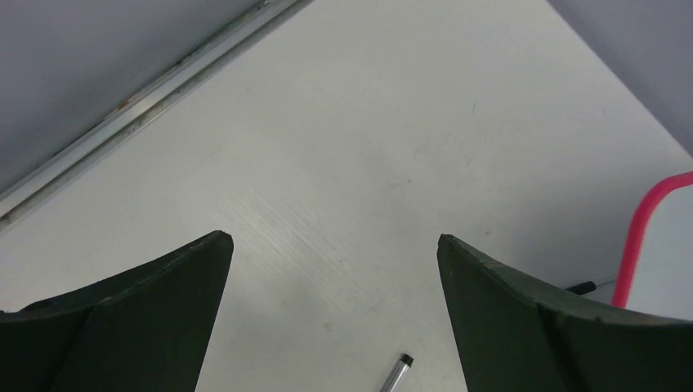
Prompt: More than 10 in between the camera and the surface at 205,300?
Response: no

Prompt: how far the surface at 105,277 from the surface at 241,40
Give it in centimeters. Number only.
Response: 24.5

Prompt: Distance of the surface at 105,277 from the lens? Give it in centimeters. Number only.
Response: 27.3

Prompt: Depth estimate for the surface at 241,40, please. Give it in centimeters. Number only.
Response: 34.6

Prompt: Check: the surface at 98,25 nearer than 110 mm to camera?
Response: no

